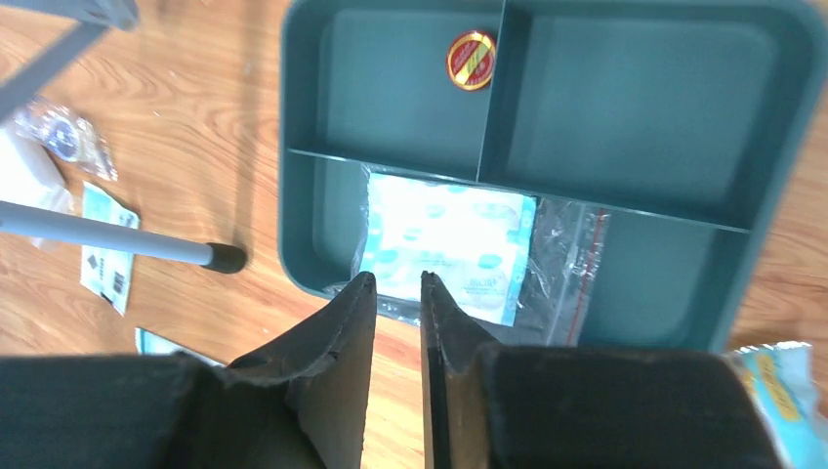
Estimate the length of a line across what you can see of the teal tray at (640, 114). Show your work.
Real span ≈ 21.7 cm
Edges: (279, 168), (788, 175)
Apparent span = √((788 − 279)² + (175 − 168)²) = 509 px
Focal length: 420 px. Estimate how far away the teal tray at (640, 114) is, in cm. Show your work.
Depth = focal length × real span / apparent span = 420 × 21.7 / 509 = 17.9 cm
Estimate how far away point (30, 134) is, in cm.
32.2
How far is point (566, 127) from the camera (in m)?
0.189
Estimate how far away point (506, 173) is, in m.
0.203
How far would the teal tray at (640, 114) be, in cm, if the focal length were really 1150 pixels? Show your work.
Depth = focal length × real span / apparent span = 1150 × 21.7 / 509 = 49.0 cm
